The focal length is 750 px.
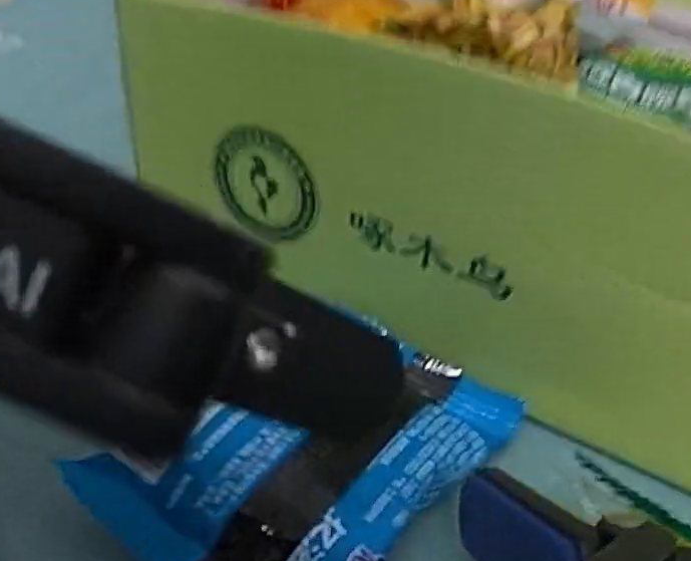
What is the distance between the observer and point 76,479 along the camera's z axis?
0.480 ft

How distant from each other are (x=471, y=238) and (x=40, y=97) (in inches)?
10.17

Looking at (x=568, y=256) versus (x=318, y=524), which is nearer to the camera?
(x=318, y=524)

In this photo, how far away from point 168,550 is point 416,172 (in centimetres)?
10.5

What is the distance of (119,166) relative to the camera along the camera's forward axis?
0.29m

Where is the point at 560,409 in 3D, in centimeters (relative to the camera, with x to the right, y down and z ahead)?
(5.9, 3.4, 19.6)

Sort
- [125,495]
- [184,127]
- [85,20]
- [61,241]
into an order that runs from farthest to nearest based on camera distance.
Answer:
[85,20], [184,127], [125,495], [61,241]

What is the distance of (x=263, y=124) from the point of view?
0.20m

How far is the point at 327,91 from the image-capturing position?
0.603ft

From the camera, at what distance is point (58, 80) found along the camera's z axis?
1.187ft

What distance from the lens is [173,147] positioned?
8.79 inches

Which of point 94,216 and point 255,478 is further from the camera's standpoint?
point 255,478

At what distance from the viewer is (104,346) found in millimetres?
75

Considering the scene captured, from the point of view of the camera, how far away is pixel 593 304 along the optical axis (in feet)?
0.57

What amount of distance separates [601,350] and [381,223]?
0.217ft

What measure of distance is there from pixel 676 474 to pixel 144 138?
18.6 cm

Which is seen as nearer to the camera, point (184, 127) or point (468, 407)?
point (468, 407)

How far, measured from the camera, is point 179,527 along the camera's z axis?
14.2 centimetres

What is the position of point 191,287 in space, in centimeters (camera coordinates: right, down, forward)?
(-1.6, 0.1, 7.7)

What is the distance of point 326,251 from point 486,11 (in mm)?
82

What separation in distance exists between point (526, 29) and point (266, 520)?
0.14 metres

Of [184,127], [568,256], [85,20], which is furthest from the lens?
[85,20]

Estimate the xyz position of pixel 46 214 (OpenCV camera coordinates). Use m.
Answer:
(-0.028, -0.006, 0.067)
